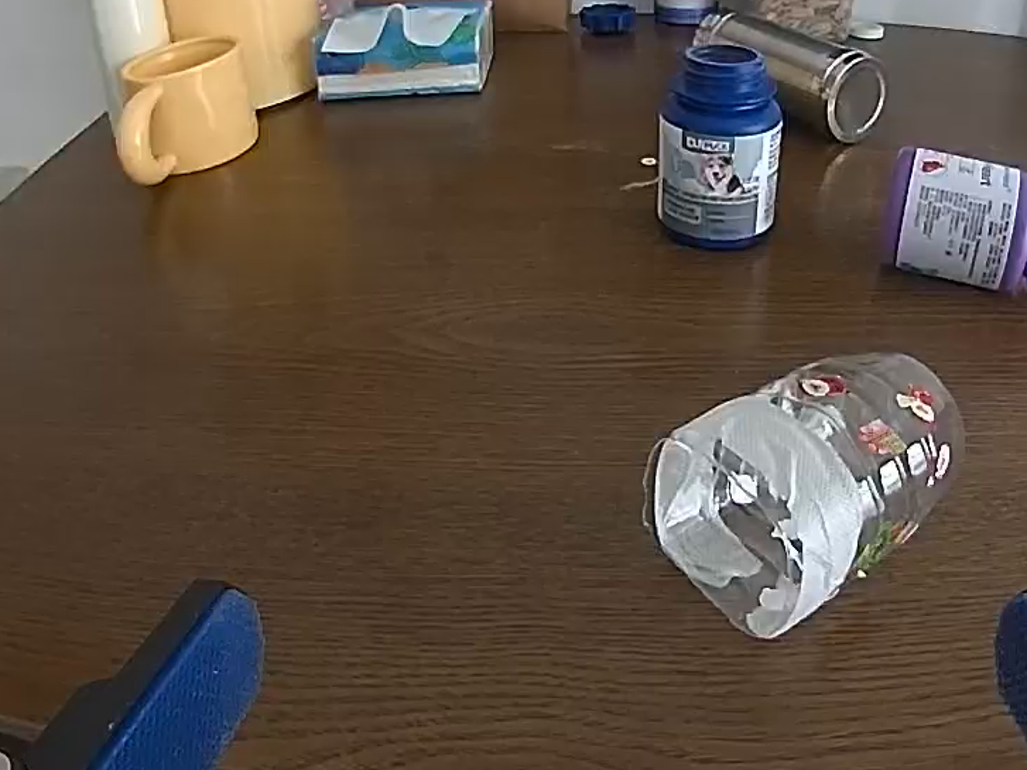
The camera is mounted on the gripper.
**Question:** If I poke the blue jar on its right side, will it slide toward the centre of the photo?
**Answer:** yes

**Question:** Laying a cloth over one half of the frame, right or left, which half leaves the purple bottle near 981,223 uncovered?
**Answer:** left

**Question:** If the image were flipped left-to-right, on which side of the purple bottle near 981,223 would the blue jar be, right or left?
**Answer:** right

